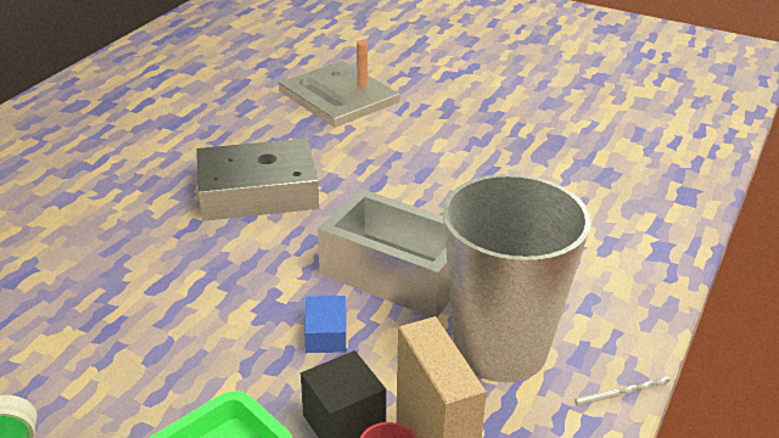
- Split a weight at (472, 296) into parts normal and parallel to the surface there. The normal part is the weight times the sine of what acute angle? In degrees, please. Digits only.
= 7
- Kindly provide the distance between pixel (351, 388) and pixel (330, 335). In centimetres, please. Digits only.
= 7
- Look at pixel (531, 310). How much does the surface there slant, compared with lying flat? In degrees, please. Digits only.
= 83
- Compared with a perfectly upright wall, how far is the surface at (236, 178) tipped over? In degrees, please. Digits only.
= 90
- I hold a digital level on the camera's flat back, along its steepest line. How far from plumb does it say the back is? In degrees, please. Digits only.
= 36
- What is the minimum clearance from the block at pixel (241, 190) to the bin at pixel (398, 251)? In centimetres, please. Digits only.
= 4
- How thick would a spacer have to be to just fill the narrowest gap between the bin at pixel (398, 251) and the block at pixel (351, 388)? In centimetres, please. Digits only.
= 8
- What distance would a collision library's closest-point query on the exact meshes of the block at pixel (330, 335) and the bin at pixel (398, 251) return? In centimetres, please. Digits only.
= 3
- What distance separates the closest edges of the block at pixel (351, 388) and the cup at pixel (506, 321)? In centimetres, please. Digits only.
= 6
